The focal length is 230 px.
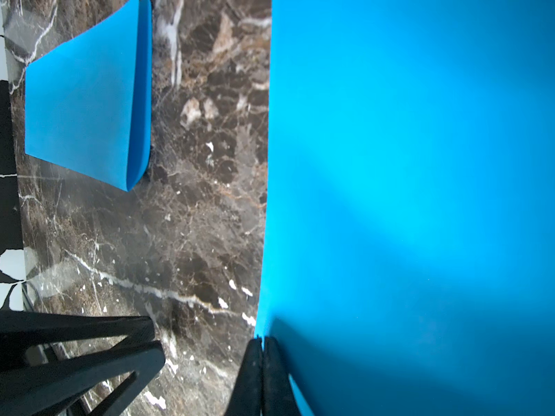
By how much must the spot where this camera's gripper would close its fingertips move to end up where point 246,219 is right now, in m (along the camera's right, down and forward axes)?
(-0.007, -0.047, 0.010)

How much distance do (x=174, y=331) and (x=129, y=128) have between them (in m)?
0.120

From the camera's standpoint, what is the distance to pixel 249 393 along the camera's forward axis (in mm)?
63

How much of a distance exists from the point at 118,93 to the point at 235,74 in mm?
90

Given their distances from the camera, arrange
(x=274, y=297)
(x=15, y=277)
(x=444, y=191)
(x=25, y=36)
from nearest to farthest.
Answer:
(x=444, y=191), (x=274, y=297), (x=25, y=36), (x=15, y=277)

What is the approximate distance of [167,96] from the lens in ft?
0.419

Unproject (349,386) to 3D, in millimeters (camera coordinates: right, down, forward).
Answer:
(24, 57, 81)

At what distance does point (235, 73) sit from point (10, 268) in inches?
25.15

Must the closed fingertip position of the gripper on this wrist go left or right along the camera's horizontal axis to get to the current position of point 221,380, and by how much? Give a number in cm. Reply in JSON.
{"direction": "left", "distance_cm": 2.4}

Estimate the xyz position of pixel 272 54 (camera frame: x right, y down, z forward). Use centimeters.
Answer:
(-0.2, -5.4, 9.0)

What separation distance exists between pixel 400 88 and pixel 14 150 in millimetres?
583

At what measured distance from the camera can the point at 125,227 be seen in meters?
0.168

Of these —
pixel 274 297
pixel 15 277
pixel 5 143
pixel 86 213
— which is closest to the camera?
pixel 274 297

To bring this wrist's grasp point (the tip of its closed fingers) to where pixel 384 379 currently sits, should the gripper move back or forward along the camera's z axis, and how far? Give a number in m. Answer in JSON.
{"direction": "back", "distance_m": 0.019}

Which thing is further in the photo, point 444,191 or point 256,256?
point 256,256

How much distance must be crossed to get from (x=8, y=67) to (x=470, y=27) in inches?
22.46

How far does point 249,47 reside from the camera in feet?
0.313

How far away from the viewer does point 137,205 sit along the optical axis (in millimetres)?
156

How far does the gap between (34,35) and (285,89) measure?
1.177 feet

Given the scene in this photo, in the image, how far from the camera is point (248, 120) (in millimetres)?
99

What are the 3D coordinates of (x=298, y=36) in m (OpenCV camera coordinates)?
(0.007, -0.056, 0.083)

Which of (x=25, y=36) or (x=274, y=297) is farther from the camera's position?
(x=25, y=36)

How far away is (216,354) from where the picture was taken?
12.2cm

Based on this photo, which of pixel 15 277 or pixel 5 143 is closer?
pixel 5 143

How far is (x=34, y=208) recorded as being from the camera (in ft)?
1.068

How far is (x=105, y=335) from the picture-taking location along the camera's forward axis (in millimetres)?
125

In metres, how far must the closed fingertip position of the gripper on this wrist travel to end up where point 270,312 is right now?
0.013
